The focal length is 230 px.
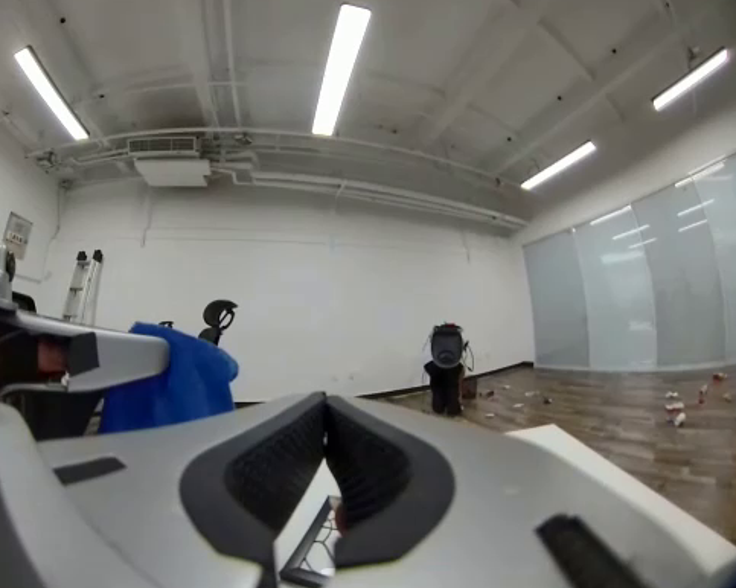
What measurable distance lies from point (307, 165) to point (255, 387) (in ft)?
10.520

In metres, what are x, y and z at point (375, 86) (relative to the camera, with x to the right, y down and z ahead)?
(0.195, -2.564, 2.229)

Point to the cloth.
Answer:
(174,377)

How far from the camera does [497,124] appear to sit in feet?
9.404

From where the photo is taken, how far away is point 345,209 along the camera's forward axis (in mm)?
3352

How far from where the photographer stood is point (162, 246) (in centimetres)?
227.0

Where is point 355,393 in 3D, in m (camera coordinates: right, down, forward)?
(-0.142, 1.382, 3.054)

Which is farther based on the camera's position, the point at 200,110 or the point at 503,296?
the point at 503,296

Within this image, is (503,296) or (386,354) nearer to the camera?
(386,354)

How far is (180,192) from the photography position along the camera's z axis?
2416 mm

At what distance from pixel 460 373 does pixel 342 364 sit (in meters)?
1.494

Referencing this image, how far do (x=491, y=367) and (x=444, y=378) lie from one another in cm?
204.1

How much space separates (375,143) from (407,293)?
2142 millimetres

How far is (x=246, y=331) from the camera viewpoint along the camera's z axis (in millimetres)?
2613

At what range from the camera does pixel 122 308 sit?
1969 millimetres

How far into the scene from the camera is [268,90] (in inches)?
77.12

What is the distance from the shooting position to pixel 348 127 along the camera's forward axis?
2.860m

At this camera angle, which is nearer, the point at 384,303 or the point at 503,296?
the point at 384,303
